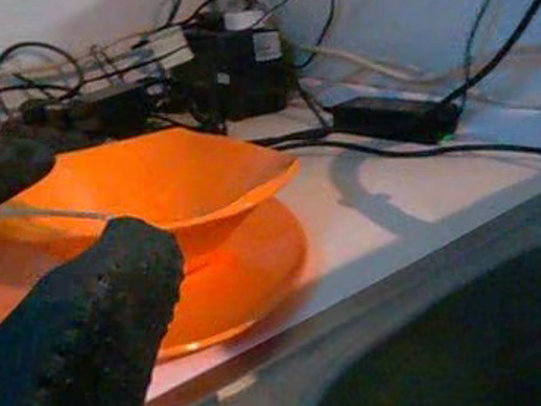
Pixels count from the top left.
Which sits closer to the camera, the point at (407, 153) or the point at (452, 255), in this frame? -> the point at (452, 255)
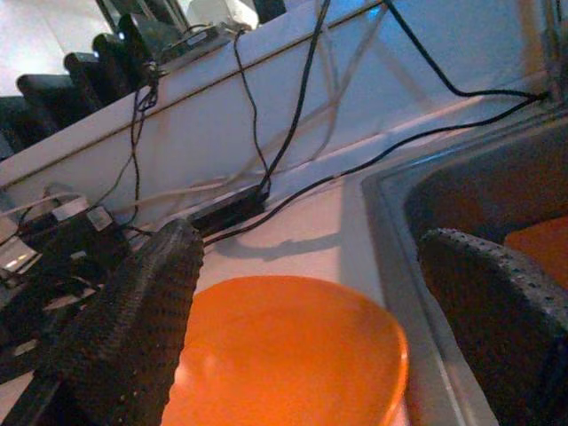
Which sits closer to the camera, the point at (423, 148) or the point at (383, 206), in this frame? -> the point at (383, 206)
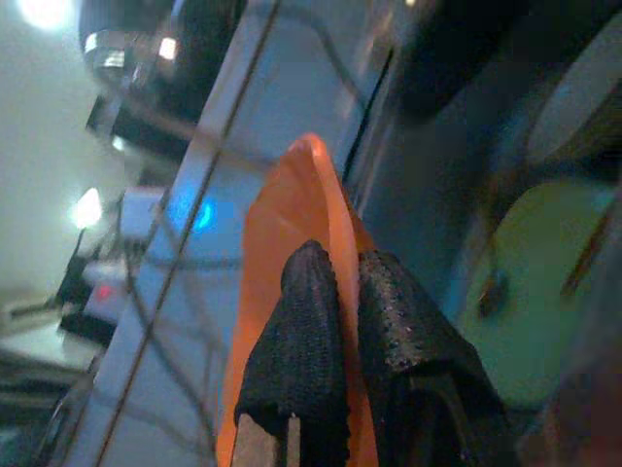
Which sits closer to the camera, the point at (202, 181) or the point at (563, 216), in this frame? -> the point at (563, 216)
